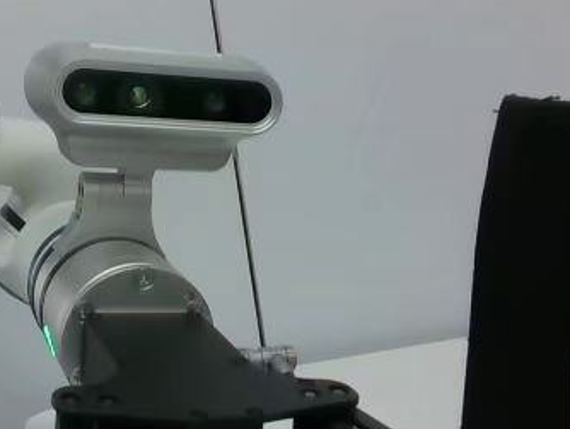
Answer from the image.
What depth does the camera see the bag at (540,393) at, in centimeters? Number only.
32.4
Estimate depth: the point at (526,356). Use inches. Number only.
12.9
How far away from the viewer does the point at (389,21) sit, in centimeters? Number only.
80.1
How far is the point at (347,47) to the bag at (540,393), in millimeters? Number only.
509
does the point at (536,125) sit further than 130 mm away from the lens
Yes
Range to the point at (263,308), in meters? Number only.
0.817
